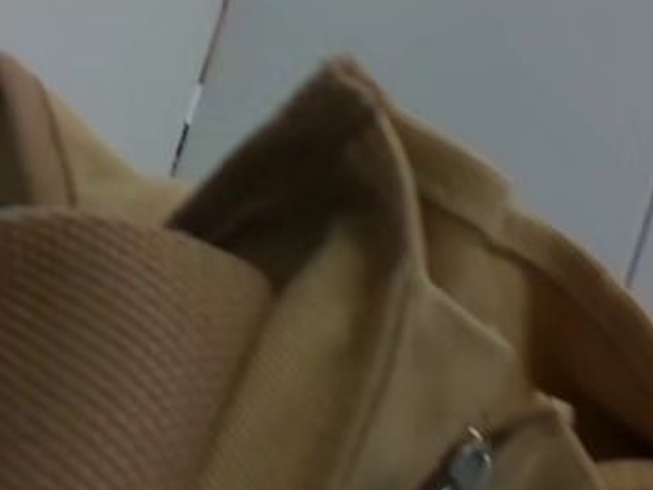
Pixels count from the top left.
How far is point 72,68 from point 223,60? Answer in centimetres.
12 centimeters

What's the distance to point 72,68 from the camera position? Answer in centimetres.
80 centimeters

Tell me the distance from the camera to point 294,34. Answer in centimetres.
81 centimeters

Estimate the real-world distance between point 88,34 and point 311,12. Answer in centimetres.
16 centimeters

